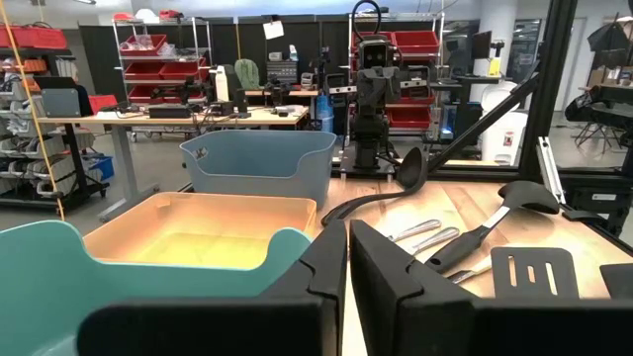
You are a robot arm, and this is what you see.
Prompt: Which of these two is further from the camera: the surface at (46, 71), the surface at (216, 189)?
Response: The surface at (46, 71)

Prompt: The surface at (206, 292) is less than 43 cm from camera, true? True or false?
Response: True

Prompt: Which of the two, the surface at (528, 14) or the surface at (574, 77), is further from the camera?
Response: The surface at (574, 77)

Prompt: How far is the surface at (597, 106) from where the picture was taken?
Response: 88 cm

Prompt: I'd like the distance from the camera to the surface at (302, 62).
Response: 443 cm

